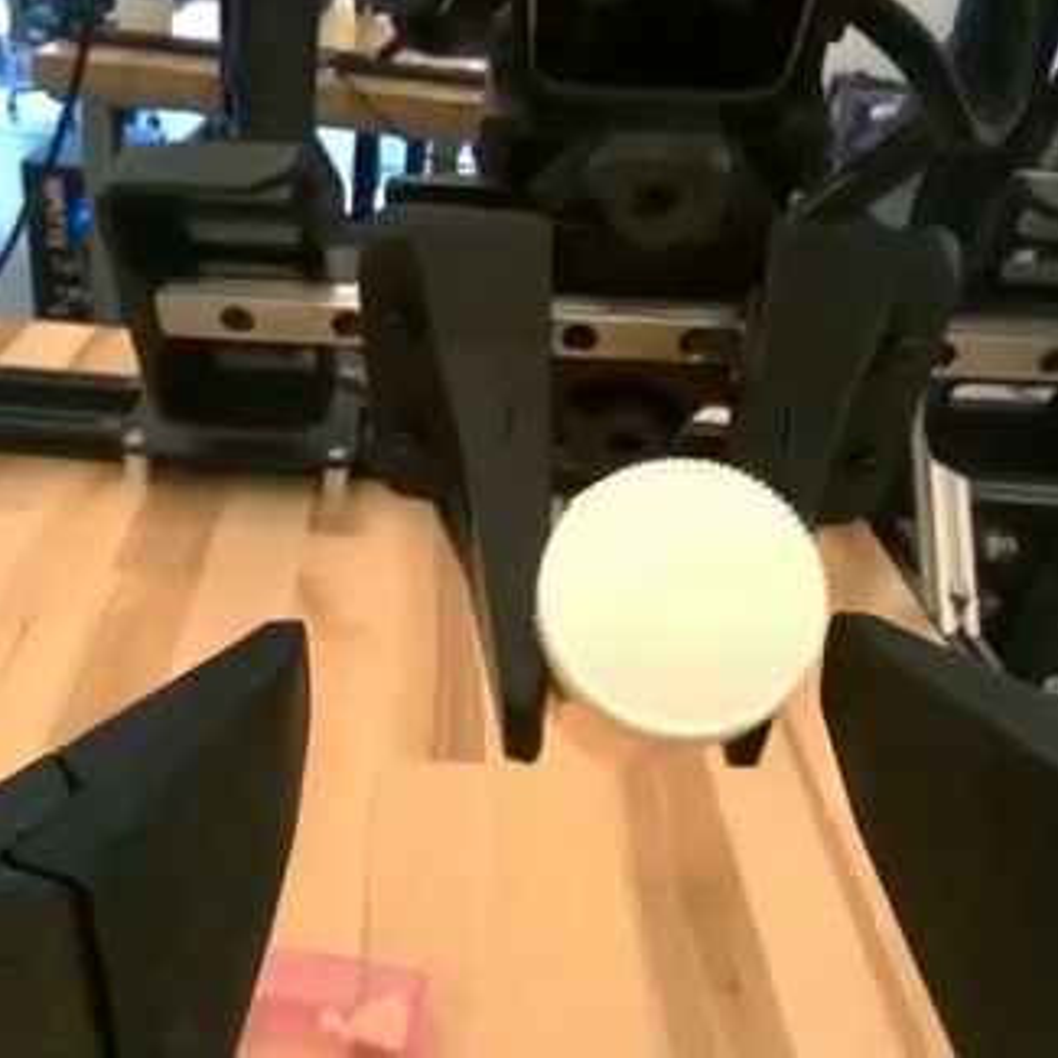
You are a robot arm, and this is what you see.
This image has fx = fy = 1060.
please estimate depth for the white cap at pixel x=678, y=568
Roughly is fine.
In this image, the depth of the white cap at pixel x=678, y=568 is roughly 0.10 m.
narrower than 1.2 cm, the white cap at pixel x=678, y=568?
No.
